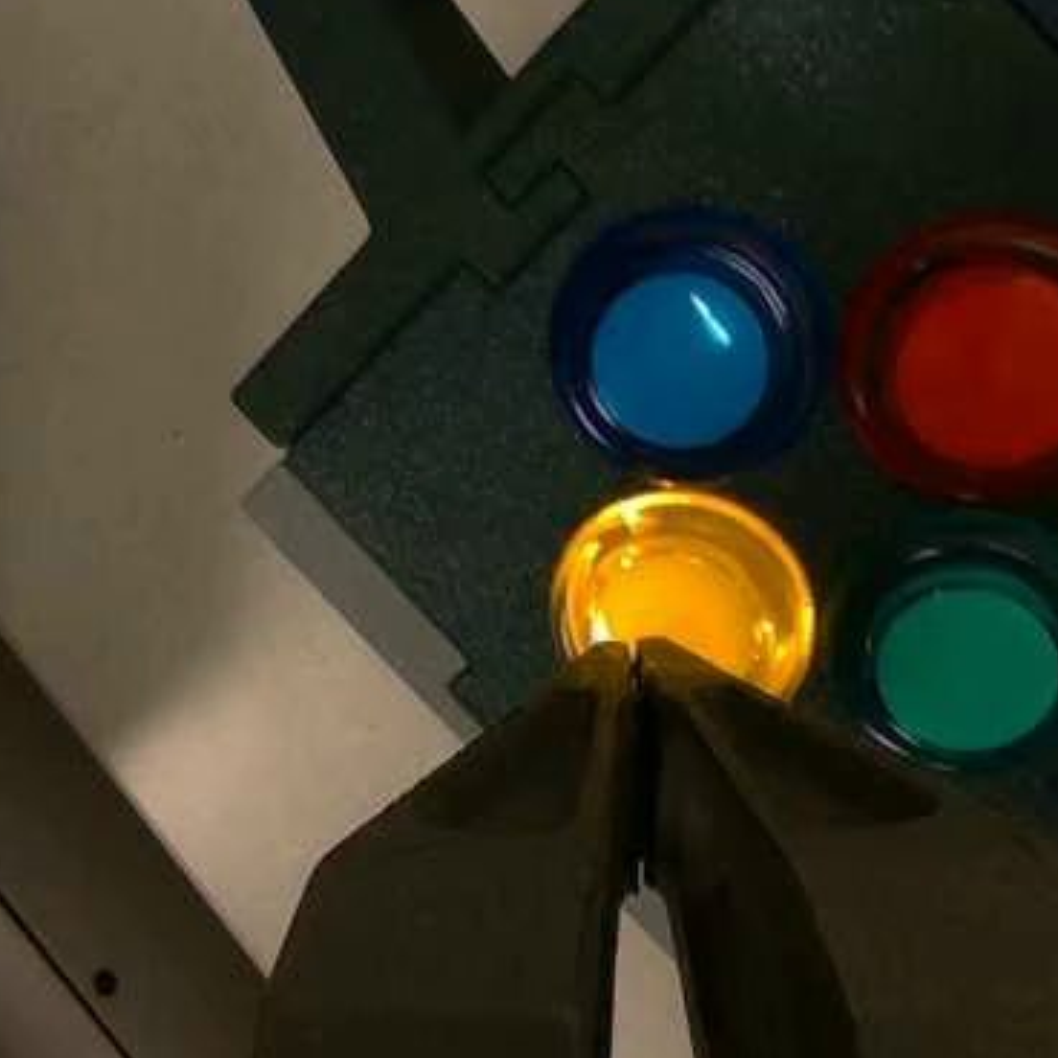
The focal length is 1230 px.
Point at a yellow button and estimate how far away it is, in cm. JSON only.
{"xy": [688, 585], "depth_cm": 14.7}
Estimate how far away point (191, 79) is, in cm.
24.4
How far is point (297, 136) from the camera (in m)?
0.241
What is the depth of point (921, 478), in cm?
13.8
